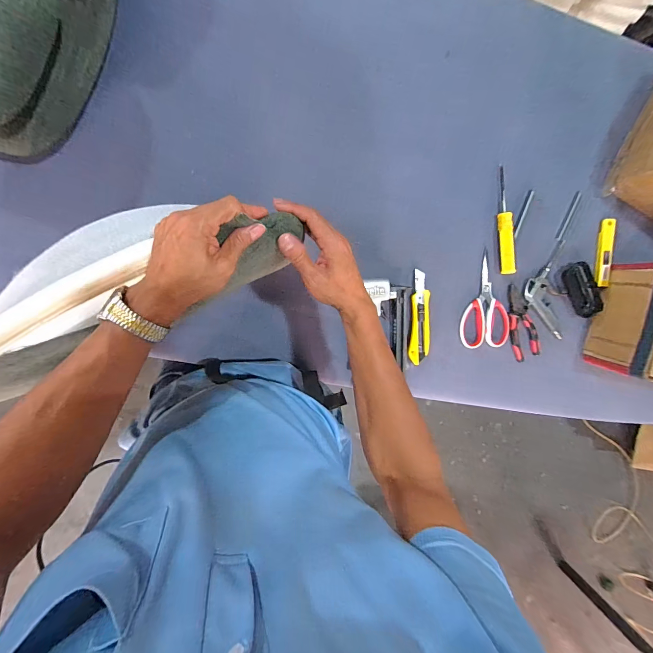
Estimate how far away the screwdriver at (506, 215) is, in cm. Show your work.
Opposite edges: (502, 166), (508, 275)
Physical size parallel to the image plane ≈ 20.4 cm
Size in pixels = sqrt((508 - 502)^2 + (275 - 166)^2) = 109 px
Focal length ≈ 330 px
Distance from the camera = focal length * physical size / size in pixels = 330 * 20.4 / 109 = 61.8 cm
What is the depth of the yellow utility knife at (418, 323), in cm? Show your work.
Opposite edges: (422, 271), (417, 366)
Physical size parallel to the image plane ≈ 18.0 cm
Size in pixels = sqrt((422 - 417)^2 + (366 - 271)^2) = 95 px
Distance from the camera = focal length * physical size / size in pixels = 330 * 18.0 / 95 = 62.5 cm
